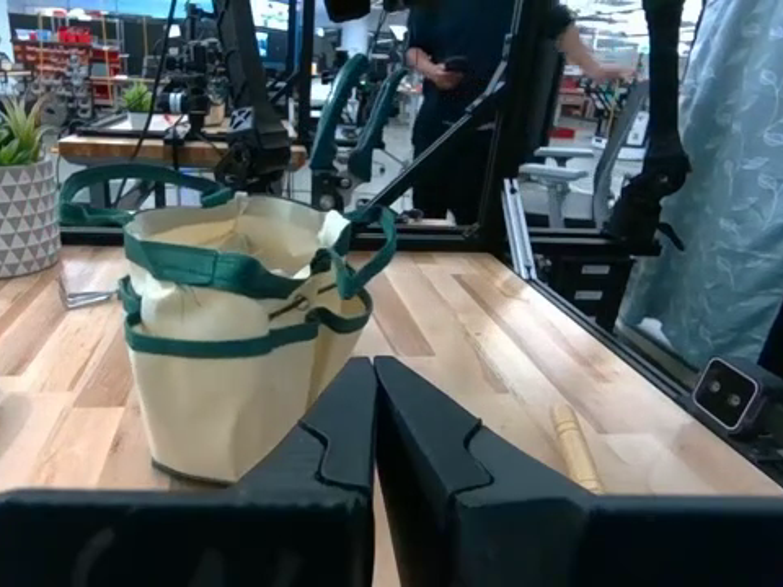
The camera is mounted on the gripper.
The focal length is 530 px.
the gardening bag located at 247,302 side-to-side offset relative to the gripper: left 5 centimetres
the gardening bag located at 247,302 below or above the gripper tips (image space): above
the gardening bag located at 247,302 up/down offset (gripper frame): down 4 centimetres
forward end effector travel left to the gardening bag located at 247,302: 15 centimetres
